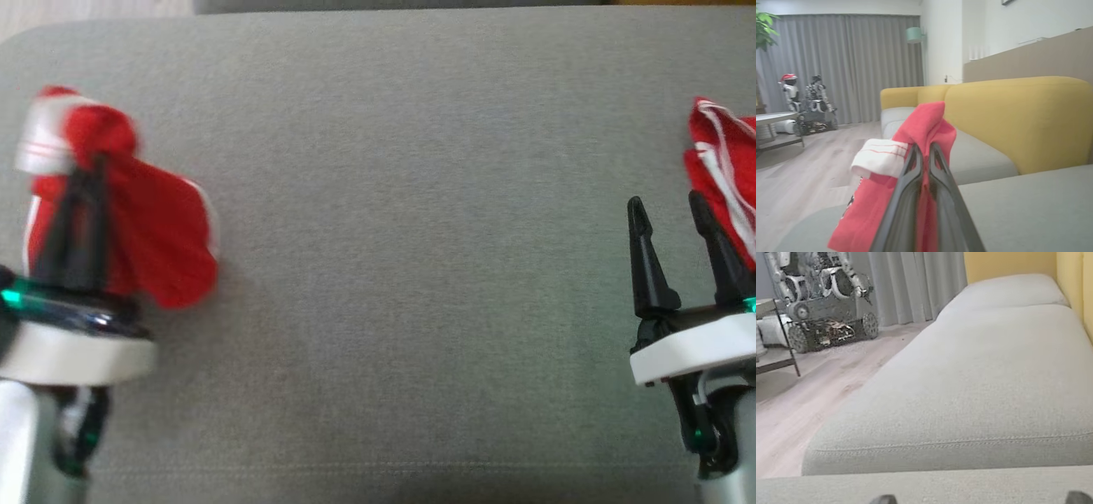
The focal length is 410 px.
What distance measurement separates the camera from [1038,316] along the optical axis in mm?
1347

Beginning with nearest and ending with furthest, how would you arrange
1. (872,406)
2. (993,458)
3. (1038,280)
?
(993,458) → (872,406) → (1038,280)

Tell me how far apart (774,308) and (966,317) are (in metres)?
1.40

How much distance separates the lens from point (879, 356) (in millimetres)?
2940

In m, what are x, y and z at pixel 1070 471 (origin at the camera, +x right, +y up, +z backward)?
(0.160, -0.100, -0.428)

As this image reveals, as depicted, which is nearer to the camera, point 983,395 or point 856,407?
point 983,395

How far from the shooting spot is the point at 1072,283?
5.746 feet

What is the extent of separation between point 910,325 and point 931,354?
287.3cm

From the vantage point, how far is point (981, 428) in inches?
25.20

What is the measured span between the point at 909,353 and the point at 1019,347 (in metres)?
0.30

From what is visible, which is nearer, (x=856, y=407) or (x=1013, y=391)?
(x=1013, y=391)

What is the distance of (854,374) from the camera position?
2.56 m

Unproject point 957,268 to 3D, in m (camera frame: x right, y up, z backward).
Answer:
(0.301, 0.927, -3.845)

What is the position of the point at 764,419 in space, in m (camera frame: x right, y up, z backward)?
(-0.752, -0.201, -2.041)

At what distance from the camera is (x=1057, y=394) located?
0.69 m

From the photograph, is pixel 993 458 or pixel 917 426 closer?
pixel 993 458

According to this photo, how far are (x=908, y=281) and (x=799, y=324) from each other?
1.05 meters

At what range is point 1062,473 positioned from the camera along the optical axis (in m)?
0.43

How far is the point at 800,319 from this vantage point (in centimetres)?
350.8

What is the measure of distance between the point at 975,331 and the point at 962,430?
60.7 centimetres

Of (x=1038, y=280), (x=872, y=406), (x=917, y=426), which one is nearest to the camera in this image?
(x=917, y=426)

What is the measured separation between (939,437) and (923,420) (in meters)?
0.05

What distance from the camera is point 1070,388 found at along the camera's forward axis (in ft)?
2.31
